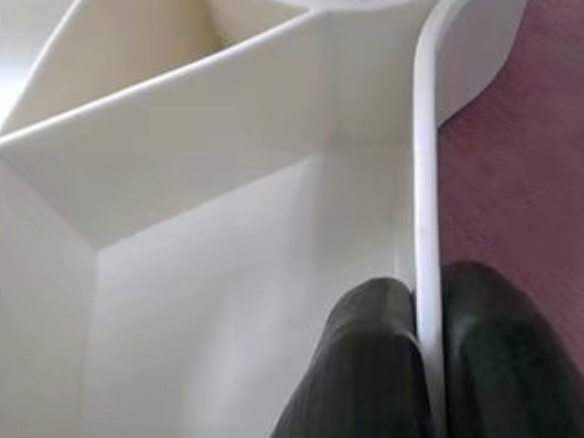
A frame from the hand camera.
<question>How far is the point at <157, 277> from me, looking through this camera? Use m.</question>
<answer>0.163 meters.</answer>
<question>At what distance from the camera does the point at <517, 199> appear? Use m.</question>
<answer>0.145 meters.</answer>
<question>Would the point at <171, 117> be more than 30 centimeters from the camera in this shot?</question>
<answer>No.</answer>
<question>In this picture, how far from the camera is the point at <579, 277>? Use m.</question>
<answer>0.137 meters.</answer>
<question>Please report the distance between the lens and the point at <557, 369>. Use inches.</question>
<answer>2.6 inches.</answer>
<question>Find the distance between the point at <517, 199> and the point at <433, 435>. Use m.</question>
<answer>0.089 meters.</answer>
